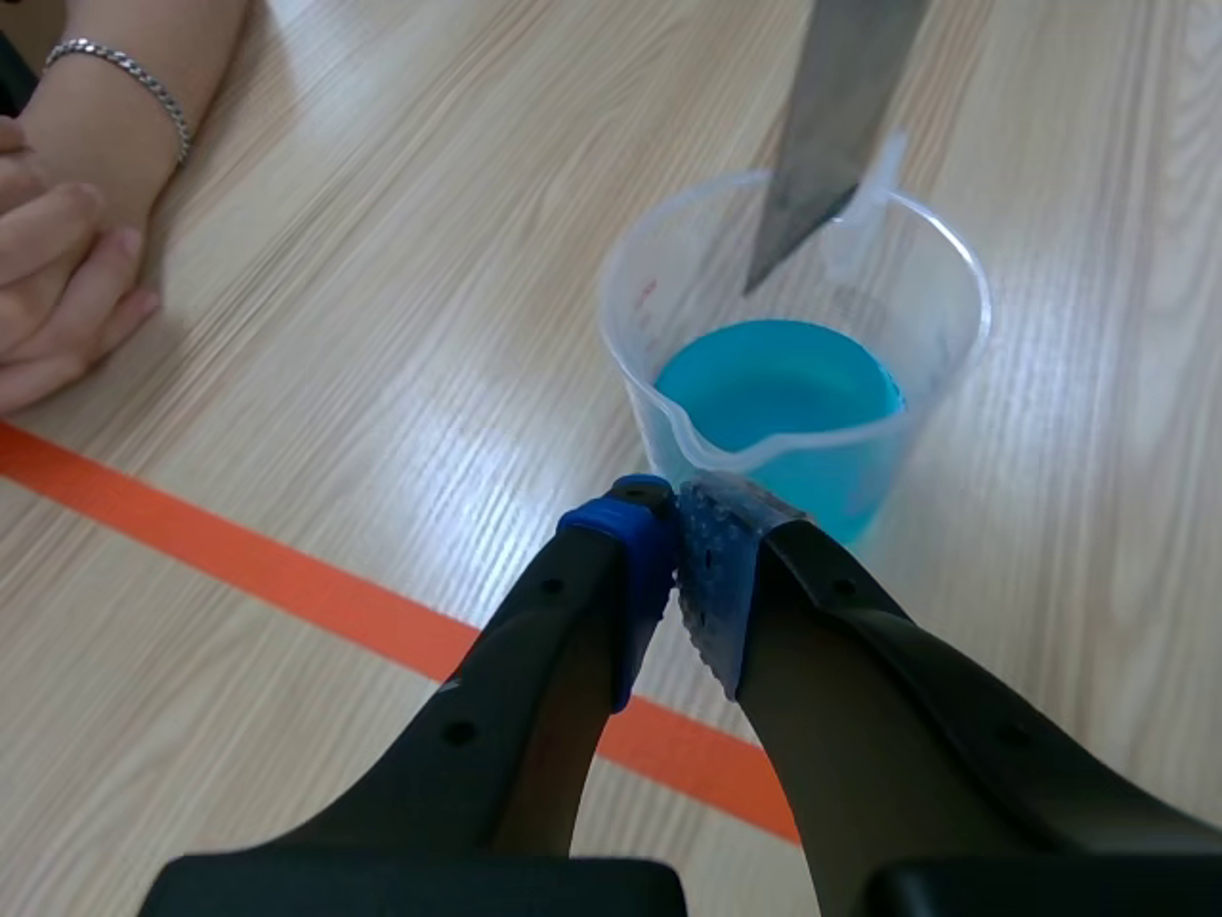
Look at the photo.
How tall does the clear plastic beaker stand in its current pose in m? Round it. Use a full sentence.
As it sits, the clear plastic beaker is 0.09 m tall.
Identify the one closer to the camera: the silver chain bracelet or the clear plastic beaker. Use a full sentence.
Looking at the silver chain bracelet and the clear plastic beaker, the camera sits closer to the clear plastic beaker.
